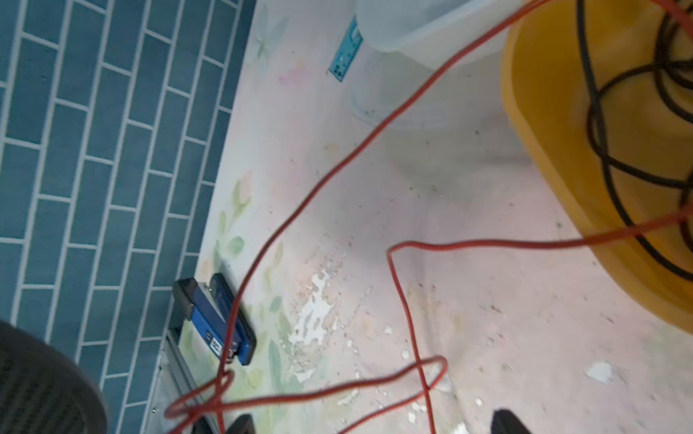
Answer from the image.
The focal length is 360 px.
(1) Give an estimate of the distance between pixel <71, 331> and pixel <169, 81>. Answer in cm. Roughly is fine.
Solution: Estimated: 40 cm.
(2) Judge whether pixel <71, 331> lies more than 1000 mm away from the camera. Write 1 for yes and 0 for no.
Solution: 0
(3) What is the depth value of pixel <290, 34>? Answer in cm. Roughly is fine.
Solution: About 48 cm.
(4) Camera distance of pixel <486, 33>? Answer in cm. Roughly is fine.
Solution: The camera is 21 cm from pixel <486, 33>.
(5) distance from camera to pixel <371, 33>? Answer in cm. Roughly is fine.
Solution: It's about 25 cm away.
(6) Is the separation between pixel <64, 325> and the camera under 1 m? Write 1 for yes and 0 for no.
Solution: 1
